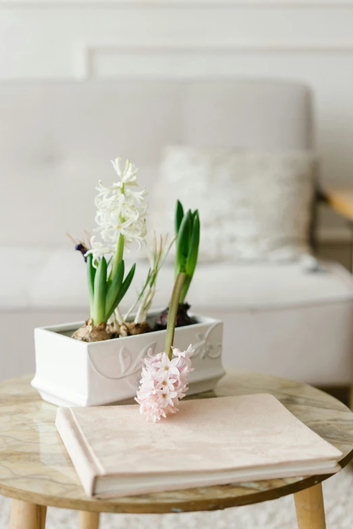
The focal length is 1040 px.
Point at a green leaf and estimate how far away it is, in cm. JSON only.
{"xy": [191, 255], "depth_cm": 144.3}
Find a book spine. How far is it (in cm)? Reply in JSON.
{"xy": [76, 450], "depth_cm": 117.6}
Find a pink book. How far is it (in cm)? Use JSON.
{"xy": [190, 445], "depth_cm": 119.8}
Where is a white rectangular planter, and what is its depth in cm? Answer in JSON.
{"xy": [117, 363], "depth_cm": 134.7}
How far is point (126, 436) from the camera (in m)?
1.22
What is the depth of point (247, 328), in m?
2.09
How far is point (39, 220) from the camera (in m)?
2.60
